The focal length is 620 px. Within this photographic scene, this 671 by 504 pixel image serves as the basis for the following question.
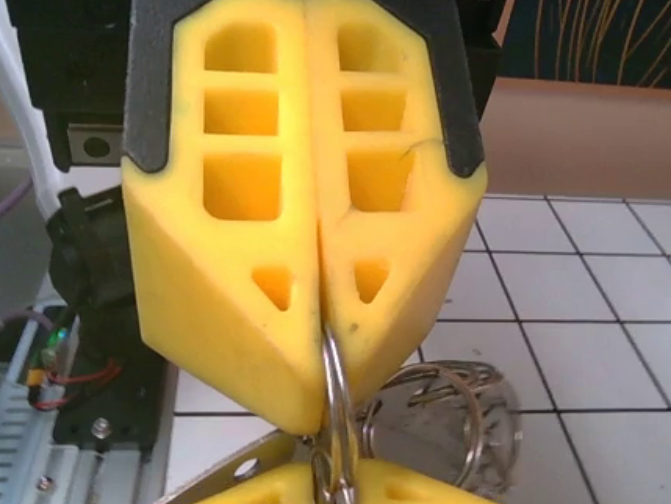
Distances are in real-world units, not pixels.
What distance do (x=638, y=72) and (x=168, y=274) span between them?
78.2 cm

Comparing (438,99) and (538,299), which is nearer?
(438,99)

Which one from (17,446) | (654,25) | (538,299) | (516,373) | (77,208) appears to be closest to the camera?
(77,208)

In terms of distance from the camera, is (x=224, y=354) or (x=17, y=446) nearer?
(x=224, y=354)

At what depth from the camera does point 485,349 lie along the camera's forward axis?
0.534 m

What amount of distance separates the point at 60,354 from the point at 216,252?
0.440 meters

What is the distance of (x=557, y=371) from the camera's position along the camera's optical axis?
52.4 cm

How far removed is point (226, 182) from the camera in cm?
8.4

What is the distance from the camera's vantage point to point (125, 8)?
116 millimetres

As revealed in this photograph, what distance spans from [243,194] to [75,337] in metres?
0.448

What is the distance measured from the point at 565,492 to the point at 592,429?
67 mm

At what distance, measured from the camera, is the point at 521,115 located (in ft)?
2.457

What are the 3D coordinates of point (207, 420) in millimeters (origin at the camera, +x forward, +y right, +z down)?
(448, -94, 123)

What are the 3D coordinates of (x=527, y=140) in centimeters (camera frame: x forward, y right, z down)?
(76.9, 23.7, -13.7)

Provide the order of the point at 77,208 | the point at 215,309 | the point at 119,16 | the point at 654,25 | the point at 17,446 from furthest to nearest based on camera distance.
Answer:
the point at 654,25, the point at 17,446, the point at 77,208, the point at 119,16, the point at 215,309

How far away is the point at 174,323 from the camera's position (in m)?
0.087

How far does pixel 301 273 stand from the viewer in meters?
0.077

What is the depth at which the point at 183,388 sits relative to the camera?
0.468 meters

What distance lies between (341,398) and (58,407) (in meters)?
0.419

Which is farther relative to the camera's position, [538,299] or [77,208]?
[538,299]

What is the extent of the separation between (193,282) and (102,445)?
39.1 centimetres

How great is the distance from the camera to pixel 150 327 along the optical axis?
0.093m

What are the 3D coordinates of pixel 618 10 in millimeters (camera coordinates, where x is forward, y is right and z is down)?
(684, 309, -264)
